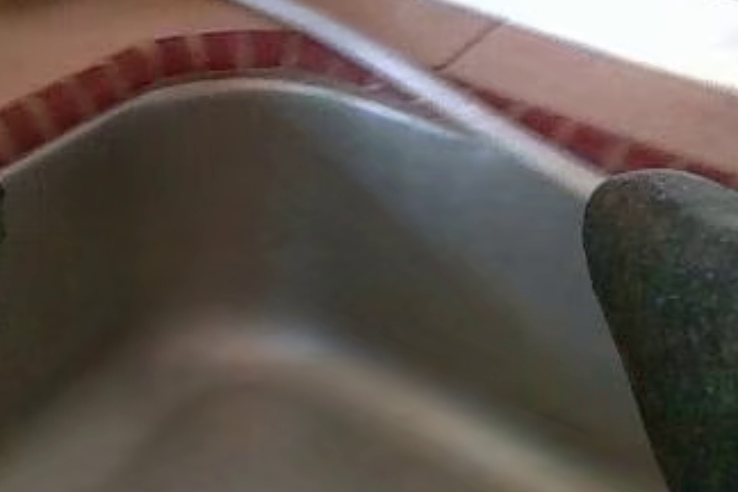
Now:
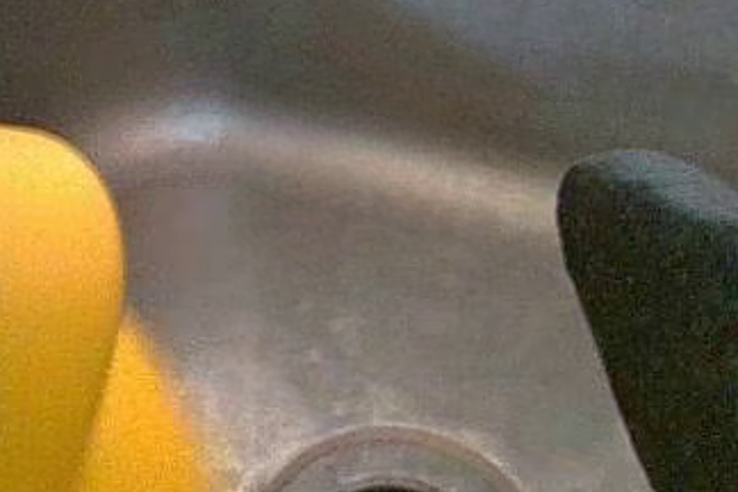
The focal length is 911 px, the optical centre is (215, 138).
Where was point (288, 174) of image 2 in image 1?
[361, 410]
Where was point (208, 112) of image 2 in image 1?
[301, 337]
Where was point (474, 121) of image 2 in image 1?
[541, 411]
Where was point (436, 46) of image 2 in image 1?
[520, 341]
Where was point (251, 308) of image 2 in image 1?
out of view
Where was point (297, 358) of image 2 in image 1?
out of view
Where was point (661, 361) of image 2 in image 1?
on the gripper
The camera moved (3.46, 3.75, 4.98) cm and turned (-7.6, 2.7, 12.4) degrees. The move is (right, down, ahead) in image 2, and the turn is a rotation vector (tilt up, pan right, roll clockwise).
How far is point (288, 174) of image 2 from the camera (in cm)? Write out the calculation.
Same point in image 1: (361, 410)
Lens distortion: small
Corrected for the turn = (361, 410) rotated by (7.6, -2.7, -12.4) degrees = (354, 251)
Parallax in y = 251 - 174 = 77 px
Pixels from centre = 251 - 138 = 113 px
Depth = (focal length × move down - pixels from centre × move ahead) / parallax = (911 × 3.75 - 113 × 4.98) / 77 = (3416.25 - 562.74) / 77 = 2853.51 / 77 = 37.1 cm
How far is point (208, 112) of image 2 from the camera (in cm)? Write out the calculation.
Same point in image 1: (301, 337)
Lens distortion: small
Corrected for the turn = (301, 337) rotated by (7.6, -2.7, -12.4) degrees = (284, 196)
Parallax in y = 196 - 112 = 84 px
Pixels from centre = 196 - 138 = 58 px
Depth = (focal length × move down - pixels from centre × move ahead) / parallax = (911 × 3.75 - 58 × 4.98) / 84 = (3416.25 - 288.84) / 84 = 3127.41 / 84 = 37.2 cm
